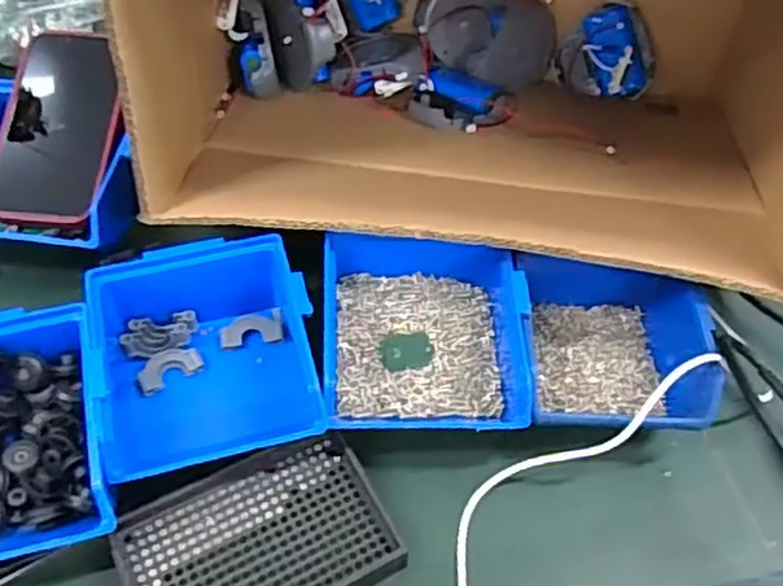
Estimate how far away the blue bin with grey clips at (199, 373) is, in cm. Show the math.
Edges: (93, 358), (312, 311)
Physical span: about 13.2 cm
Apparent span = sqrt((312 - 93)^2 + (358 - 311)^2) = 224 px
Focal length: about 780 px
Distance from the camera = focal length * physical span / apparent span = 780 * 13.2 / 224 = 46.0 cm
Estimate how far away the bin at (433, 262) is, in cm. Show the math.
Edges: (323, 330), (525, 330)
Physical span: about 12.3 cm
Apparent span = 525 - 323 = 202 px
Distance from the camera = focal length * physical span / apparent span = 780 * 12.3 / 202 = 47.5 cm
